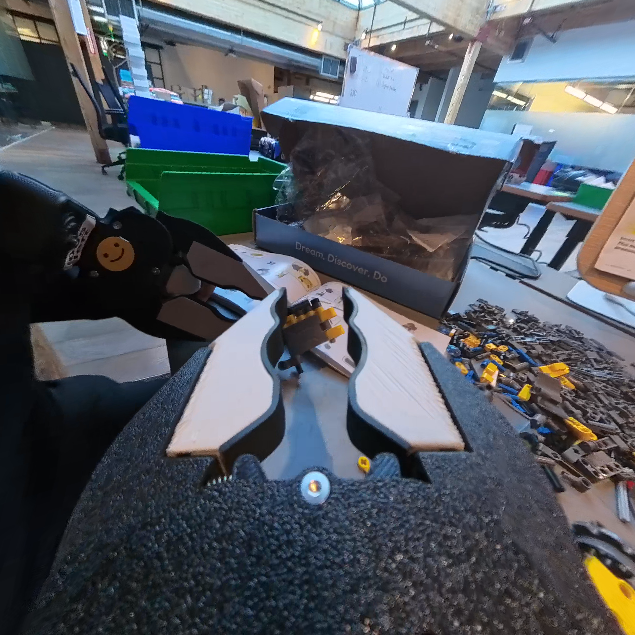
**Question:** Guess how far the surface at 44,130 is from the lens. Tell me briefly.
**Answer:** I'd estimate 4.71 m.

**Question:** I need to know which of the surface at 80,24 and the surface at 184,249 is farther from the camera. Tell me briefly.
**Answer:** The farther one is the surface at 80,24.

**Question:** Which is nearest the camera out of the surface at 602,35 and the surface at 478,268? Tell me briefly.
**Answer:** The closer one is the surface at 478,268.

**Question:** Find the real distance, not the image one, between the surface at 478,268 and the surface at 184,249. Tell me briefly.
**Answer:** The distance is about 0.53 m.

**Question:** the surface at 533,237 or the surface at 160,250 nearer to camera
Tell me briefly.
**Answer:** Looks like the surface at 160,250.

